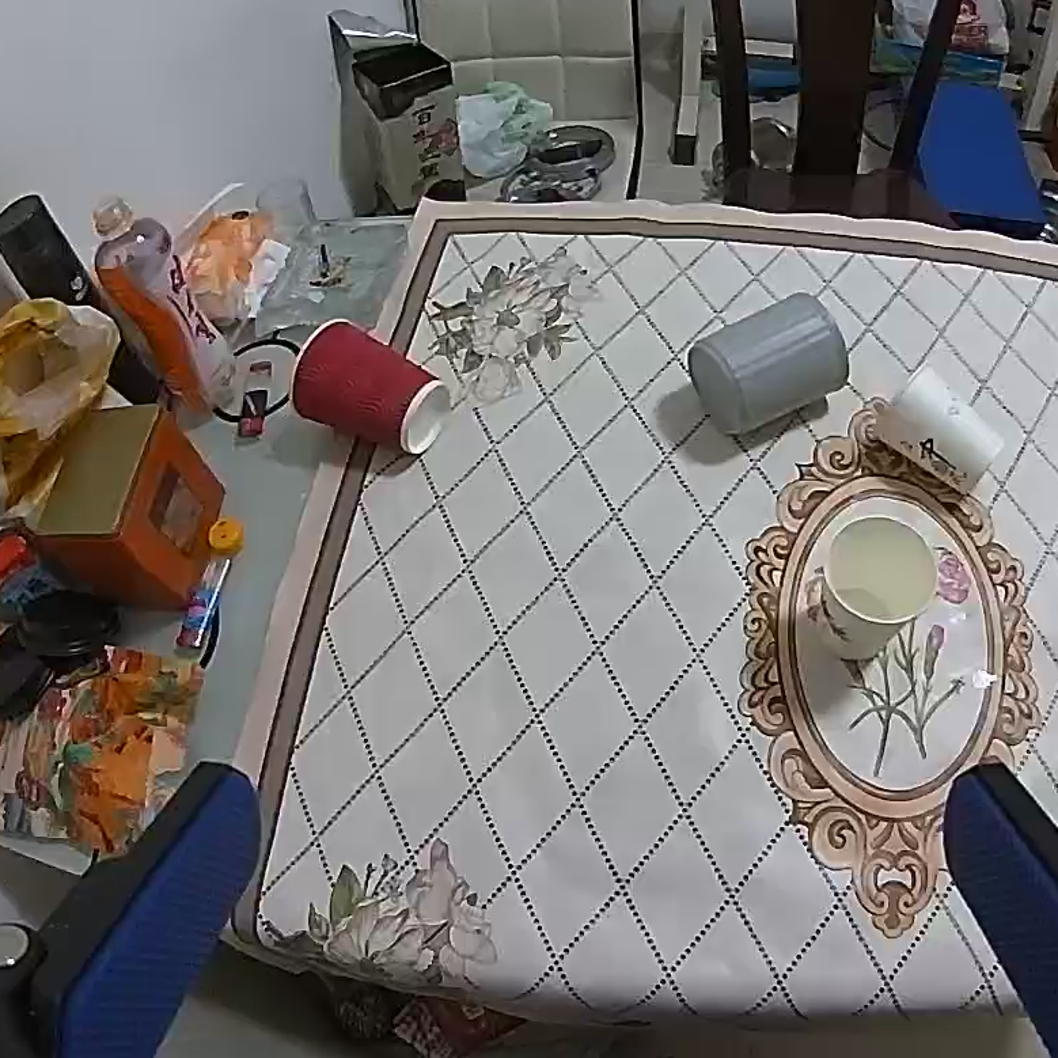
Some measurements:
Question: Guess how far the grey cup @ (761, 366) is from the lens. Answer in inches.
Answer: 23.4

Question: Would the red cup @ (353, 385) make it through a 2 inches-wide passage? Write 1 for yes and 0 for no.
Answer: 0

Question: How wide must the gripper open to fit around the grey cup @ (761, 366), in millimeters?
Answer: 77

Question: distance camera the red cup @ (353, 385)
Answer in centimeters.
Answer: 61.5

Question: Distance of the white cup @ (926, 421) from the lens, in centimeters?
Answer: 57.9

